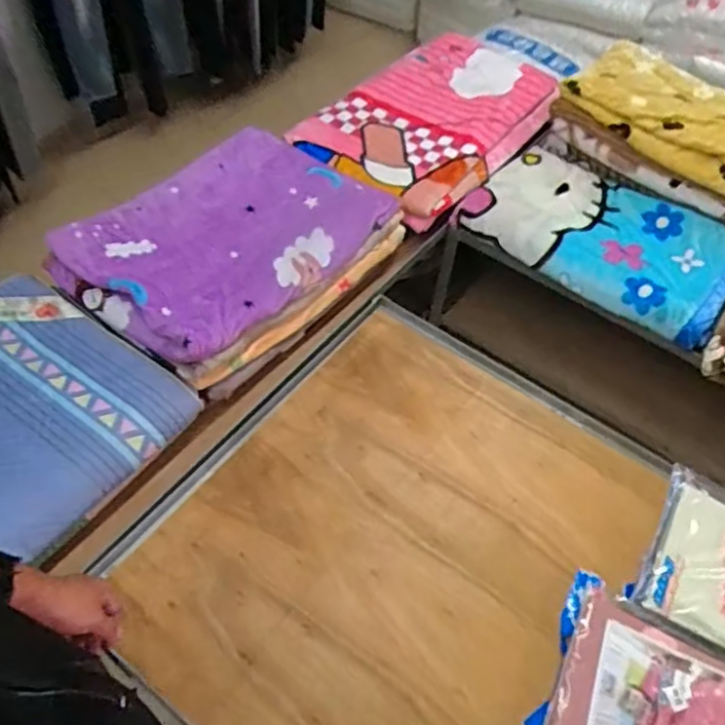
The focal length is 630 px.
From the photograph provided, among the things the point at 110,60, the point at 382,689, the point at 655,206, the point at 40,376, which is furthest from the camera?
the point at 110,60

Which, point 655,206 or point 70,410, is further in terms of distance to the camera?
point 655,206

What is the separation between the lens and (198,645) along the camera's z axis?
1.048 metres

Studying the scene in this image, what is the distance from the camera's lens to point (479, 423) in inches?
53.55

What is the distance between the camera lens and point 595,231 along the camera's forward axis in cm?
160.3

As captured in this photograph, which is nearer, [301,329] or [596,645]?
[596,645]

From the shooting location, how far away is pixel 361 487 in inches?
49.00

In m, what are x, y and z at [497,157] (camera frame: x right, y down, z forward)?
(0.364, -0.554, 1.710)

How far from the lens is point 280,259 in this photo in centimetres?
132.3

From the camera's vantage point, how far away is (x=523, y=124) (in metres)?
1.772

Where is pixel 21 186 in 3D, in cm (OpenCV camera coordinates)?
(-107.7, -55.6, 200.4)

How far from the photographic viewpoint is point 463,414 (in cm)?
136.6

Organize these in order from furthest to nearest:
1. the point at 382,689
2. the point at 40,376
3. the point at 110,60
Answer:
the point at 110,60, the point at 40,376, the point at 382,689

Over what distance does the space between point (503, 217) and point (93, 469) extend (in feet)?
3.624

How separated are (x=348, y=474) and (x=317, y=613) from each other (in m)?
0.269

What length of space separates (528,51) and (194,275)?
4.746 feet

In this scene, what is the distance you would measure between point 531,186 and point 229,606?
125.9cm

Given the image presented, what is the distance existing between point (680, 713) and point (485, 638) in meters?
0.312

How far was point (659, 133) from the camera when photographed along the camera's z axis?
158.4cm

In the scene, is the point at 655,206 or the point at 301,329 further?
the point at 655,206

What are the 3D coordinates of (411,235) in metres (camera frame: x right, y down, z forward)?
(0.122, -0.315, 1.571)

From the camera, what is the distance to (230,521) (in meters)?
1.181

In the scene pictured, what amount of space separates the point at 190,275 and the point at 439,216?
2.123 feet
